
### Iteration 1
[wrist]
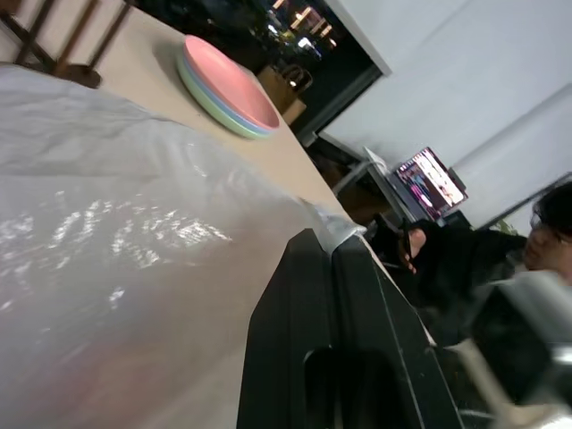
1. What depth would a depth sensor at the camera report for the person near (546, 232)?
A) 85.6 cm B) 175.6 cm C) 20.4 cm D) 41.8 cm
A
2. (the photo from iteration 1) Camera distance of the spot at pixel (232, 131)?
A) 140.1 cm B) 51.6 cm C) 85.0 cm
B
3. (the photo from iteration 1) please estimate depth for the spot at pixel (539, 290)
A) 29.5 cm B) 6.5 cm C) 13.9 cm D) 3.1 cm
C

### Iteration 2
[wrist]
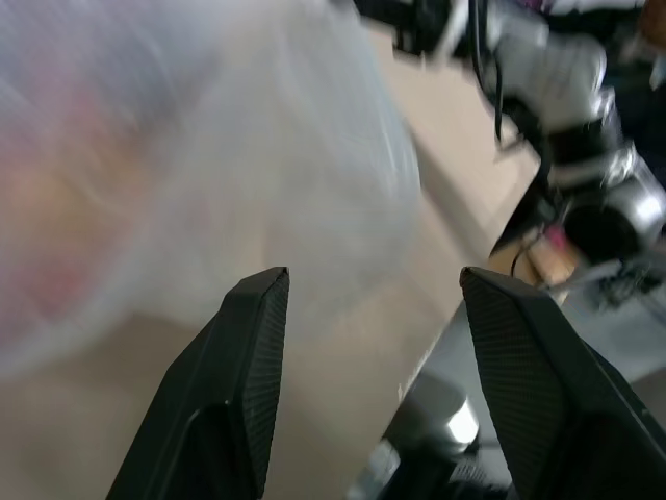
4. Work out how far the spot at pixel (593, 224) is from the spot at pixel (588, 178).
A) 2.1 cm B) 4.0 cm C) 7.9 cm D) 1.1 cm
B
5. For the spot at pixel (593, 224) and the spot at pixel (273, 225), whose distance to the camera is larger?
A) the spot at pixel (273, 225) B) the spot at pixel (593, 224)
B
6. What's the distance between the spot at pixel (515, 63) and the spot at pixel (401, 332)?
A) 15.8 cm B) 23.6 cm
B
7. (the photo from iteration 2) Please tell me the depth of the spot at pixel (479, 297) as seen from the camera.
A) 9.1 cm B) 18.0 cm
A
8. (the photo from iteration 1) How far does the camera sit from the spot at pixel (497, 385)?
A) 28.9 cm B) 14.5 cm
B
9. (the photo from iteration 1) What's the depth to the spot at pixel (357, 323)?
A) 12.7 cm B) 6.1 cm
B
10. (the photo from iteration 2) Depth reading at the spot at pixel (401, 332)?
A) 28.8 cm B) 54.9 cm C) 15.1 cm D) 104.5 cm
A
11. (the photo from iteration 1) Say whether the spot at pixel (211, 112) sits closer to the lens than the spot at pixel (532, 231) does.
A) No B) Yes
B
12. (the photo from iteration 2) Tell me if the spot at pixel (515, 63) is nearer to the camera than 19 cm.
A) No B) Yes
A
